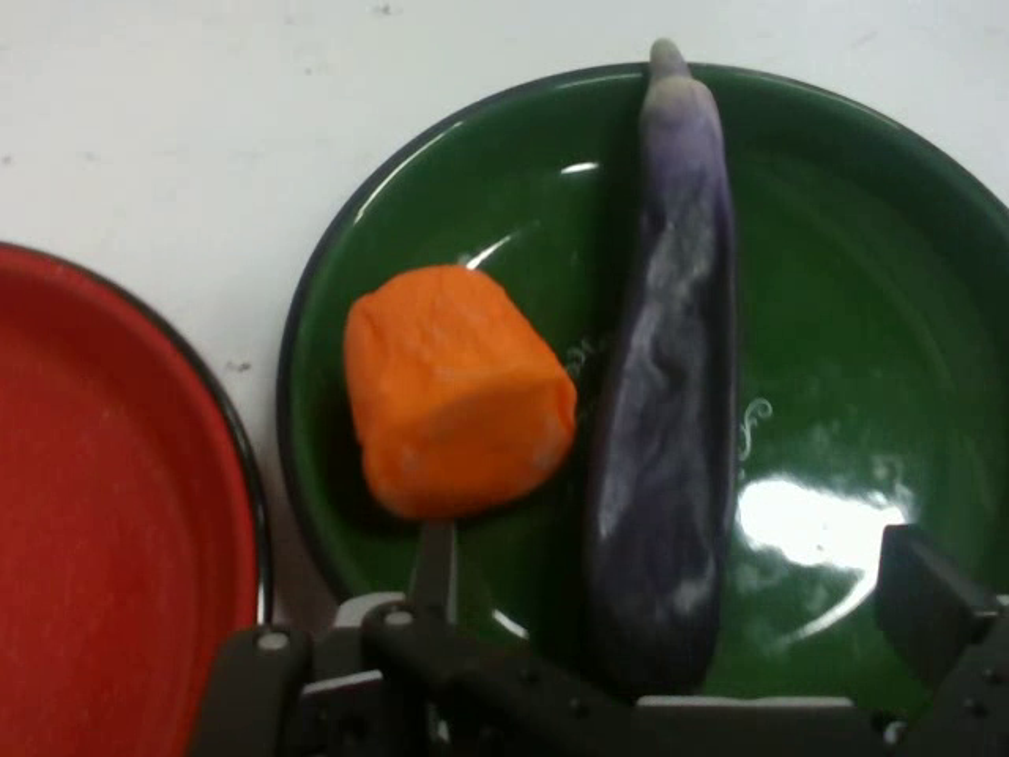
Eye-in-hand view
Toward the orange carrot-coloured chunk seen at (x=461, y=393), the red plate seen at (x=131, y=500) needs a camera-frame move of 9 cm right, 3 cm up and 5 cm back.
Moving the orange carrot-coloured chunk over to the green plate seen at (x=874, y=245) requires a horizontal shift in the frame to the right.
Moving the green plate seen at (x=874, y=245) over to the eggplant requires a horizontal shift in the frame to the left.
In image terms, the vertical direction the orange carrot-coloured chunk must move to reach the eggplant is down.
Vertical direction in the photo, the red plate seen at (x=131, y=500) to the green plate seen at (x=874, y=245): up.
